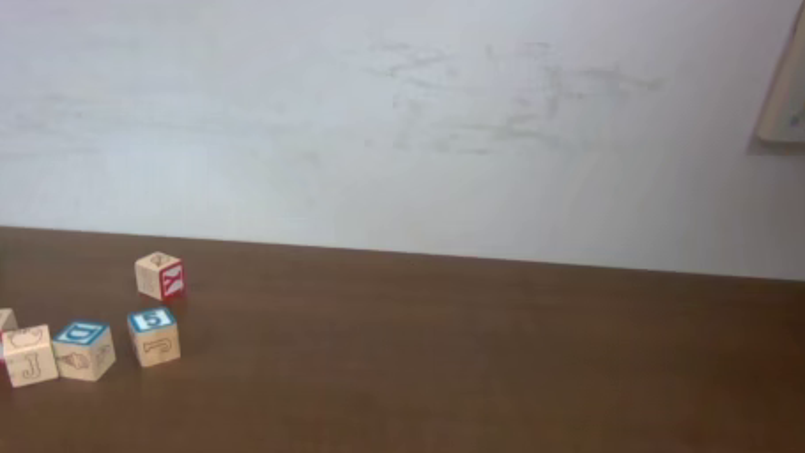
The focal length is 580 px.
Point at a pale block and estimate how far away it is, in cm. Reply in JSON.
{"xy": [27, 342], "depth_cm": 40.0}
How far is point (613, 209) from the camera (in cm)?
58.1
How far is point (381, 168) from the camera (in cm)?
58.9
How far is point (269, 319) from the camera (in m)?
0.50
